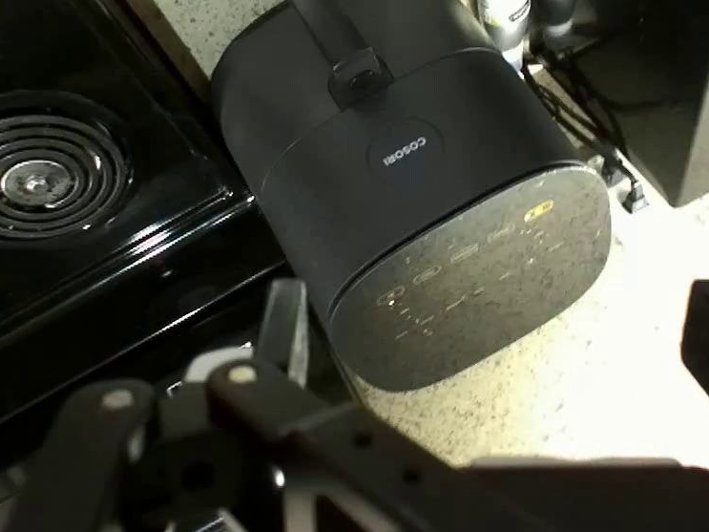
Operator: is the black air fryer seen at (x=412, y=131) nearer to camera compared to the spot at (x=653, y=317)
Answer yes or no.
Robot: Yes
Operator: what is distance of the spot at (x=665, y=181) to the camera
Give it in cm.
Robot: ~64.4 centimetres
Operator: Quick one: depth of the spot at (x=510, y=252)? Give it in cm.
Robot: ~52.8 centimetres
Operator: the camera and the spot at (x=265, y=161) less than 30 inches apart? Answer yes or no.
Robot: Yes
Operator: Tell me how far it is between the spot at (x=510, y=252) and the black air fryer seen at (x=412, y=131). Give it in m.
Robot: ~0.119 metres
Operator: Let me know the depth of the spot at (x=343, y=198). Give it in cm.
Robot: ~50.1 centimetres
